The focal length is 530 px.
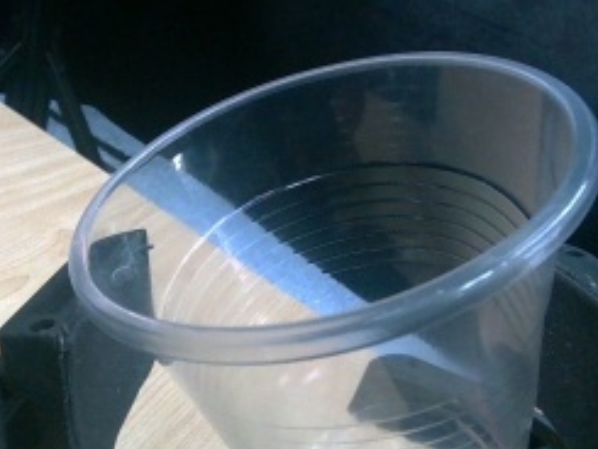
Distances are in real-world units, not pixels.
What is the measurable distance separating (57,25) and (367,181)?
136.2 centimetres

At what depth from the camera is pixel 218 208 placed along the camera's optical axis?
0.408 ft

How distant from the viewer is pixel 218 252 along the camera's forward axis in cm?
12.3

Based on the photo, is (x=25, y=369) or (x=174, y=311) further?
(x=174, y=311)

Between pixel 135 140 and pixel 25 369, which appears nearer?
pixel 25 369

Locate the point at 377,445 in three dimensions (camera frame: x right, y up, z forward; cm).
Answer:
(1.1, -3.0, 7.1)

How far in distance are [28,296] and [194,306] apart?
221 millimetres

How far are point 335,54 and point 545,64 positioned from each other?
1.286 ft

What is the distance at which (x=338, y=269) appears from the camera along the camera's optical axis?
0.460ft

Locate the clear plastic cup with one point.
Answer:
[347,313]

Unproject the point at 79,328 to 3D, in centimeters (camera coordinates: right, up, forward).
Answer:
(-3.0, -1.4, 7.1)

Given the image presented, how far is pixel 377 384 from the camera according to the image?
0.206 ft

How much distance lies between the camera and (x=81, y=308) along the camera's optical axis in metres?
0.072

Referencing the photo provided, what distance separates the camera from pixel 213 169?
0.399 ft

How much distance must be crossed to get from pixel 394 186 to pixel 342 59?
1.030m

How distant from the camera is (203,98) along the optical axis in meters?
1.278

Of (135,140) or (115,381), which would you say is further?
(135,140)

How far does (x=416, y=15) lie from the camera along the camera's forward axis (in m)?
1.019
